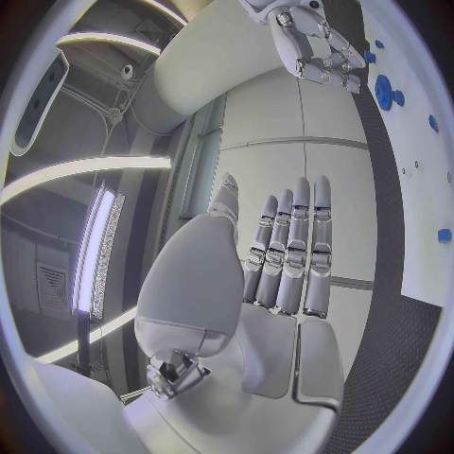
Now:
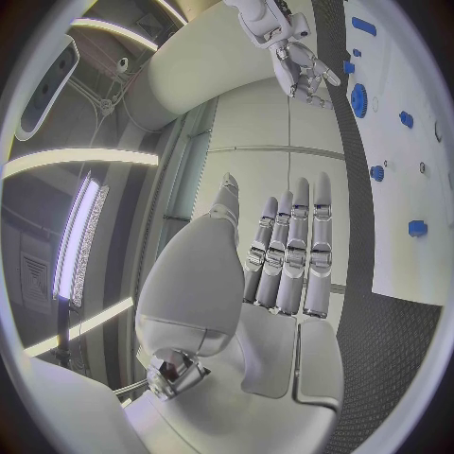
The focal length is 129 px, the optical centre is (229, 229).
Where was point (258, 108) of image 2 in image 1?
[268, 100]
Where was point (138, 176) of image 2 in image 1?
[152, 180]
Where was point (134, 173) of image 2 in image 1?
[148, 178]
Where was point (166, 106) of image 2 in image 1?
[175, 108]
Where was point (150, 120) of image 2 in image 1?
[160, 124]
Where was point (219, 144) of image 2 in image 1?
[231, 141]
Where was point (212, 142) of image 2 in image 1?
[223, 139]
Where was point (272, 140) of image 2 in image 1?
[286, 132]
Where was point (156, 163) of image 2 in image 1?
[169, 165]
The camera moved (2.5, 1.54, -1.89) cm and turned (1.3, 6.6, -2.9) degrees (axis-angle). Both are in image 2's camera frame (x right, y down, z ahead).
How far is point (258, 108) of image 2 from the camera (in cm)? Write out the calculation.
In image 1: (268, 100)
Lens distortion: too large to triangulate
Estimated depth: about 119.8 cm
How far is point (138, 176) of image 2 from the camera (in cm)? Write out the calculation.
In image 1: (152, 180)
Lens distortion: too large to triangulate
Estimated depth: about 163.9 cm
